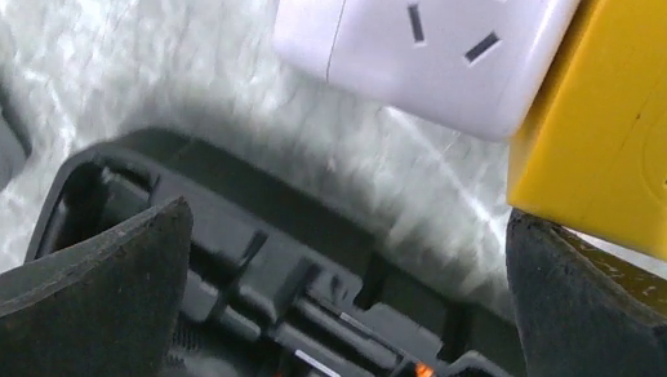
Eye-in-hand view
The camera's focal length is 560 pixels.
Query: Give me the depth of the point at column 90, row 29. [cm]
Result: approx. 20.1 cm
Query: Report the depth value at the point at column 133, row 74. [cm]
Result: approx. 20.5 cm
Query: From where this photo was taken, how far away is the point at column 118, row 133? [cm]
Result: approx. 22.2 cm
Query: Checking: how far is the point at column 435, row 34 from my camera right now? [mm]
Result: approx. 105 mm
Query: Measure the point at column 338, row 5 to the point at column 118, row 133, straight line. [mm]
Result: approx. 143 mm
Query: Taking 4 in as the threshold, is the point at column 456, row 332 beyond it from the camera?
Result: yes
